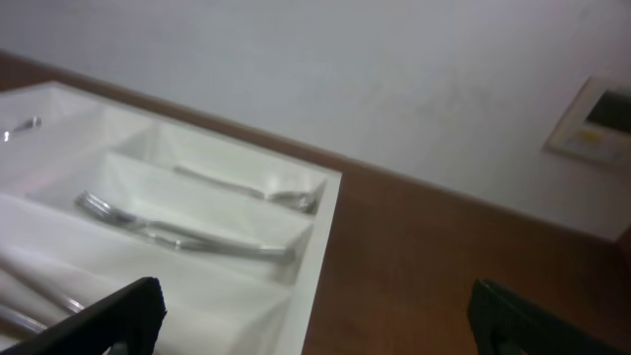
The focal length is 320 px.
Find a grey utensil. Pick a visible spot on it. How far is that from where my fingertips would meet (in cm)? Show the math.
Where the fingertips would meet: at (311, 293), depth ≈ 9.5 cm
Grey utensil: at (209, 243), depth ≈ 33.4 cm
Forward = object depth − fingertip depth = 33.4 − 9.5 = 23.9 cm
Right of the fingertips ≈ -10.8 cm
Down from the fingertips ≈ 3.5 cm
Total distance = √(forward² + right² + down²) = √(23.9² + (-10.8)² + 3.5²) = 26.5 cm
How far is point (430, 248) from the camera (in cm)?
43.9
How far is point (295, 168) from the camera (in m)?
0.434
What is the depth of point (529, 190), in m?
0.602
